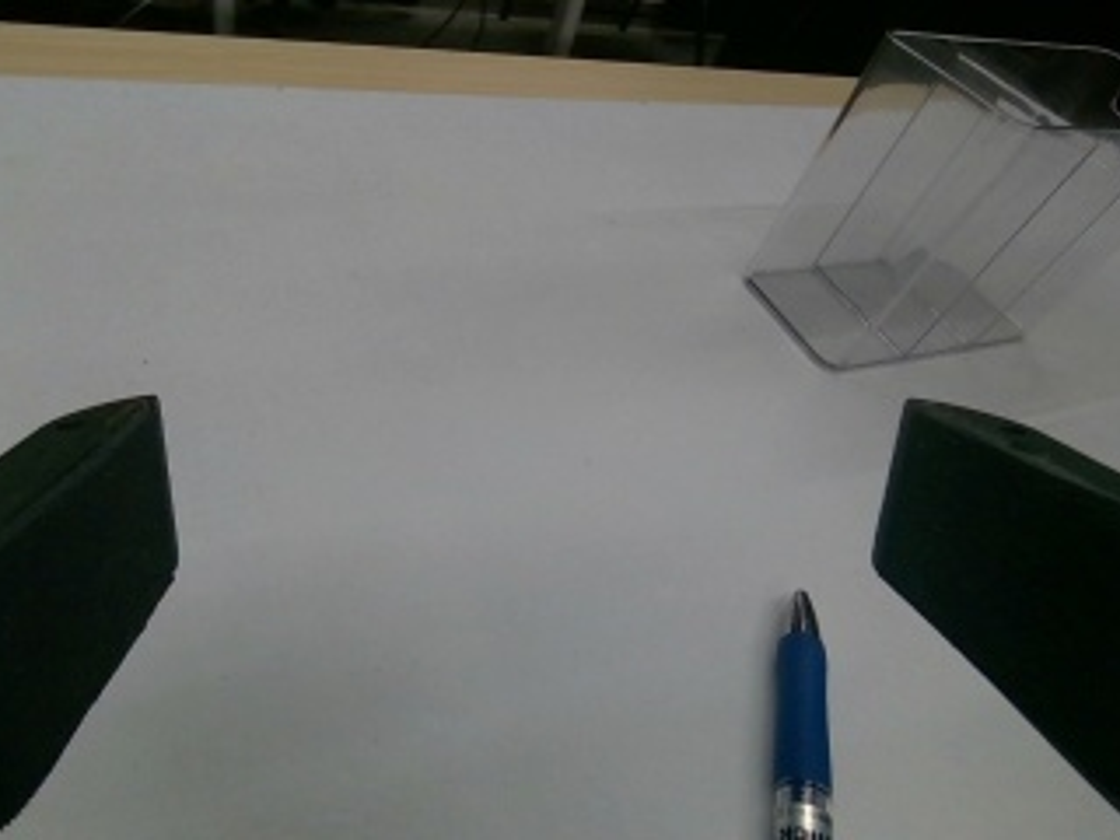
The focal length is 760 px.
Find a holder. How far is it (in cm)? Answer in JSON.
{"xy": [943, 211], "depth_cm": 24.2}
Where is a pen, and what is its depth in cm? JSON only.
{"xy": [803, 719], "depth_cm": 17.7}
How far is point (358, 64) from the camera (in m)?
0.425
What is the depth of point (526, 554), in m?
0.205
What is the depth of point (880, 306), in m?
0.269
